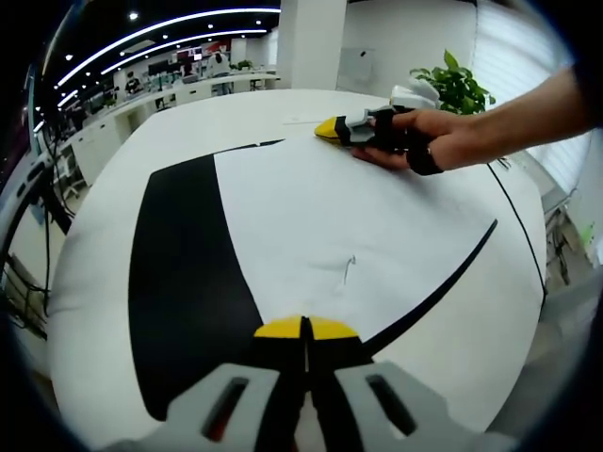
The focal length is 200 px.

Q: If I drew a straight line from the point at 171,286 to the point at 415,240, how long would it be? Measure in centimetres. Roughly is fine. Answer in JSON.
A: {"value_cm": 22}
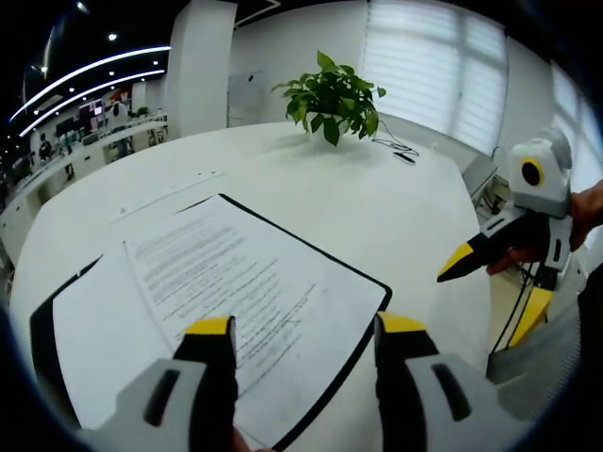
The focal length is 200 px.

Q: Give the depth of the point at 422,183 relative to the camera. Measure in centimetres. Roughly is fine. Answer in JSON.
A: {"value_cm": 53}
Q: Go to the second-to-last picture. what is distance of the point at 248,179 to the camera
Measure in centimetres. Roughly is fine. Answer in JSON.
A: {"value_cm": 23}
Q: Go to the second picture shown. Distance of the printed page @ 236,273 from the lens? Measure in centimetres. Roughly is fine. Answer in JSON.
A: {"value_cm": 19}
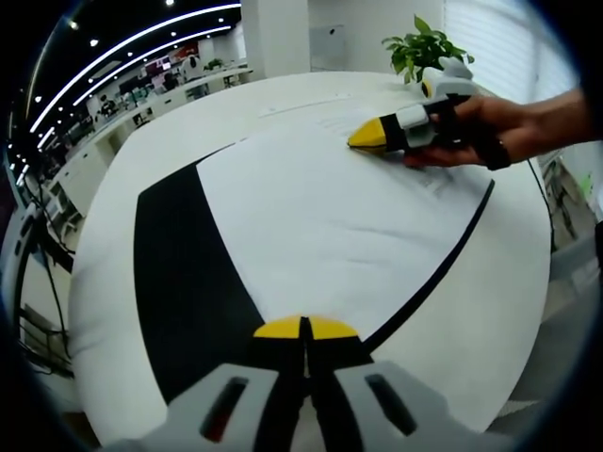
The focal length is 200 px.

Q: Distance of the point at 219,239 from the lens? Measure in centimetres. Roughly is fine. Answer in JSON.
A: {"value_cm": 17}
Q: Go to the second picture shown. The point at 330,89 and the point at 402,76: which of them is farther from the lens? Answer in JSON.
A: {"value": "point at 402,76"}
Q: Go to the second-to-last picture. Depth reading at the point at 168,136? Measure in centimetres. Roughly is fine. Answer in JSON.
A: {"value_cm": 223}
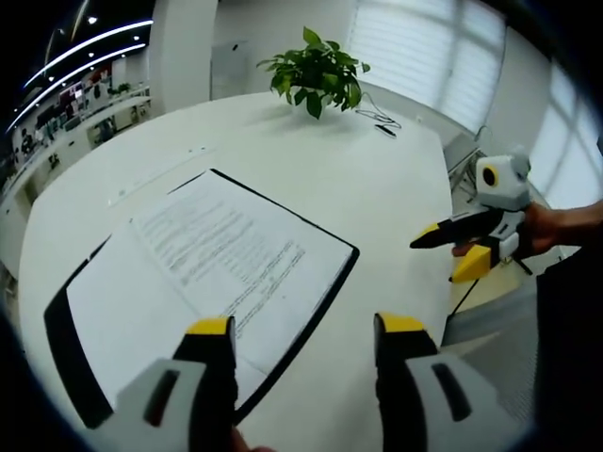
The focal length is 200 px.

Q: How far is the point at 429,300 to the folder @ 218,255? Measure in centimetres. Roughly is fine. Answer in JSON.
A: {"value_cm": 29}
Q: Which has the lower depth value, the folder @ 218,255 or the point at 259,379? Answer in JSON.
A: {"value": "point at 259,379"}
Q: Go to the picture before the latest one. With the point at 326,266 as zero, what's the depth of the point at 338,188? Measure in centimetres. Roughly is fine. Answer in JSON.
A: {"value_cm": 5}
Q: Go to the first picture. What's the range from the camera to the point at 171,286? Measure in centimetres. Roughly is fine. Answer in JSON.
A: {"value_cm": 13}
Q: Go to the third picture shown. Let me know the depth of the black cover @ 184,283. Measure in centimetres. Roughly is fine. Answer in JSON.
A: {"value_cm": 14}
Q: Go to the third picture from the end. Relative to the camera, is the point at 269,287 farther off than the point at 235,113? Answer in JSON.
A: {"value": false}
